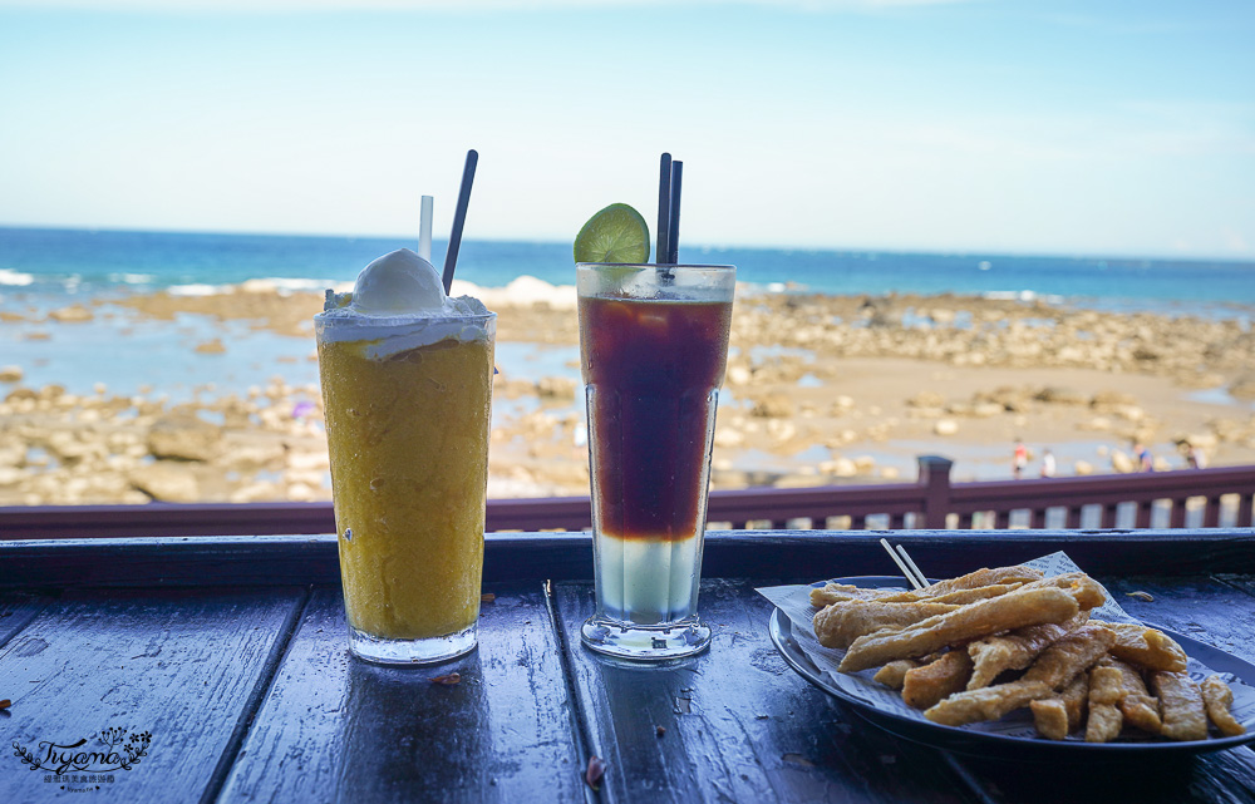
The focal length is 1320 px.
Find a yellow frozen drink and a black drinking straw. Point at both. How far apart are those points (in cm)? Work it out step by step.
Yellow frozen drink: pixel (408, 457), depth: about 58.4 cm
Black drinking straw: pixel (459, 218), depth: about 62.2 cm
Offset in the image plane: about 11.2 cm
Depth offset = 62.2 - 58.4 = 3.8 cm
Total distance = sqrt(offset in the image plane^2 + depth offset^2) = sqrt(11.2^2 + 3.8^2) = 11.8 cm
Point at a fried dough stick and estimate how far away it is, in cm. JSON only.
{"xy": [960, 627], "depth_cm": 51.8}
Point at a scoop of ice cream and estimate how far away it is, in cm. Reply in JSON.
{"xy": [398, 286], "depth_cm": 58.4}
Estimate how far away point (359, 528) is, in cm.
59.4
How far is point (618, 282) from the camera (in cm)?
60.0
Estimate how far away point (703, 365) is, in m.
0.612
